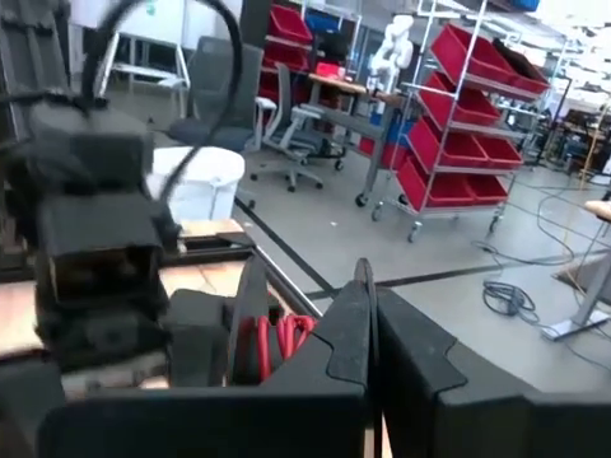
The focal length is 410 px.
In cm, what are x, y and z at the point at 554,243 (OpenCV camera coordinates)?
(233.2, 13.6, 370.1)

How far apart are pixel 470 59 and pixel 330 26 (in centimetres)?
247.6

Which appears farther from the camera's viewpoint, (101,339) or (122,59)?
(122,59)

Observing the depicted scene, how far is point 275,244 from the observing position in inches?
104.01

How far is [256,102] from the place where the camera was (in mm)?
2955

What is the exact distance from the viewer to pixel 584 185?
16.331 ft

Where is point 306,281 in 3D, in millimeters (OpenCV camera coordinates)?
(8, 293, 2299)

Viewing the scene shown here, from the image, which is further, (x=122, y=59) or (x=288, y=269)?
(x=122, y=59)

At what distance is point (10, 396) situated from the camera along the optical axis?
17.6cm

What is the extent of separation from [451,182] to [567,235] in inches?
62.17

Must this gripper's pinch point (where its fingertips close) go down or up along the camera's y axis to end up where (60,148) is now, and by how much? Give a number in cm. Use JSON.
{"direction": "up", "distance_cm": 6.0}

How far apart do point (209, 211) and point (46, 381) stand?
166.2cm

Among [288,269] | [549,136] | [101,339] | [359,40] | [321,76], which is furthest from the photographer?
[549,136]

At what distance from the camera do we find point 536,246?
11.609 feet

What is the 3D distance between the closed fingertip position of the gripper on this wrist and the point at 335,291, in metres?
2.176

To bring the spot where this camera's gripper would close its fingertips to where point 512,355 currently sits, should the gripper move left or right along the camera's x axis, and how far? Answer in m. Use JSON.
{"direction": "right", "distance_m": 1.019}

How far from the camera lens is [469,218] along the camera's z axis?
395.6 cm

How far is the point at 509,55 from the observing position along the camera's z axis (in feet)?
9.883

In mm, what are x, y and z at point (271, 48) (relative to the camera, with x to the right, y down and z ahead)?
(-338, -1852, 4273)

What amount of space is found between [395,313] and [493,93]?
3.461 meters

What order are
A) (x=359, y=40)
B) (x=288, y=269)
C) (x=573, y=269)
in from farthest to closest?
(x=359, y=40), (x=573, y=269), (x=288, y=269)

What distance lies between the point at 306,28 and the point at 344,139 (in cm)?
143.2

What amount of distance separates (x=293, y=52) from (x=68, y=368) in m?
4.566

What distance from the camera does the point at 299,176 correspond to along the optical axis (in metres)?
4.040

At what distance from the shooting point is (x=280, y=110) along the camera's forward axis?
353.1cm

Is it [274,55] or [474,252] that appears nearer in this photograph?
[474,252]

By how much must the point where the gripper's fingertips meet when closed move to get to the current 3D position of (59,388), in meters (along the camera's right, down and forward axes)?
(-0.125, 0.051, 0.077)
